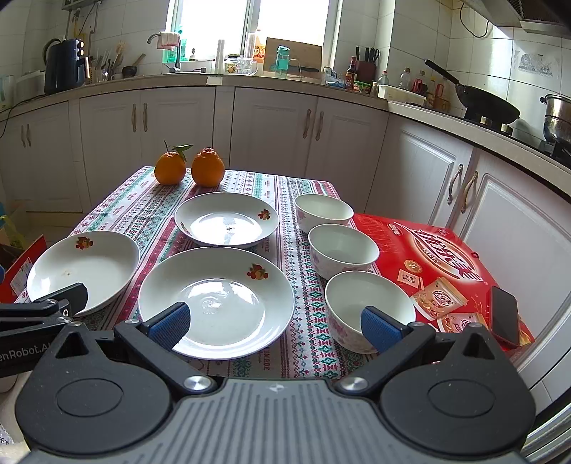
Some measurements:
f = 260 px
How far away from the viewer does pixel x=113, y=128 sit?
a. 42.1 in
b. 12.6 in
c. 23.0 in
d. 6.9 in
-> a. 42.1 in
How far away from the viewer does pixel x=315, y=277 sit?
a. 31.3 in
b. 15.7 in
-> b. 15.7 in
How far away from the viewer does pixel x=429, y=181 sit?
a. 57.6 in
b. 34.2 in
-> b. 34.2 in
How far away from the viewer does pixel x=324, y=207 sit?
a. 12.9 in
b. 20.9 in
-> b. 20.9 in
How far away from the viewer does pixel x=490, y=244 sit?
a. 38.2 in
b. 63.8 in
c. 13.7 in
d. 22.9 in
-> d. 22.9 in
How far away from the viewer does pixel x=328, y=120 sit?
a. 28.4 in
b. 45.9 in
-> b. 45.9 in
